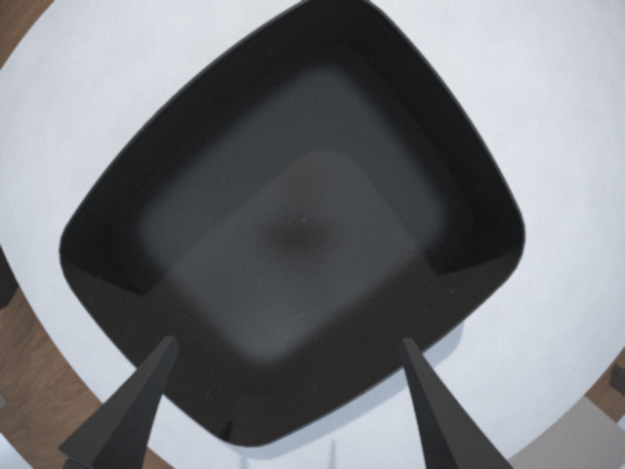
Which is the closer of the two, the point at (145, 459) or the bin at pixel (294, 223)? bin at pixel (294, 223)
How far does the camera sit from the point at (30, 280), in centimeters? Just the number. 20.1
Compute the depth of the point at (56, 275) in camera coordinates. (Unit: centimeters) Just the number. 20.1
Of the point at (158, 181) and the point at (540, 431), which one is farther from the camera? point at (540, 431)
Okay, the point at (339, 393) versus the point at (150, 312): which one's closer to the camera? point at (339, 393)
